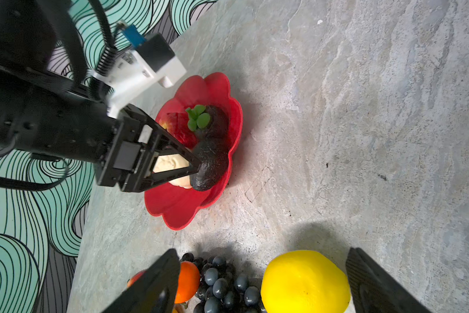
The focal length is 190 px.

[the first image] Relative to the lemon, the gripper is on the left.
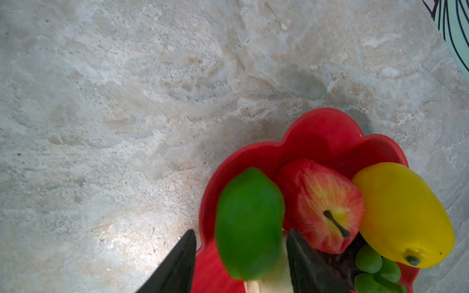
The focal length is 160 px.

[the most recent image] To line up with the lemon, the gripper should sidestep right.
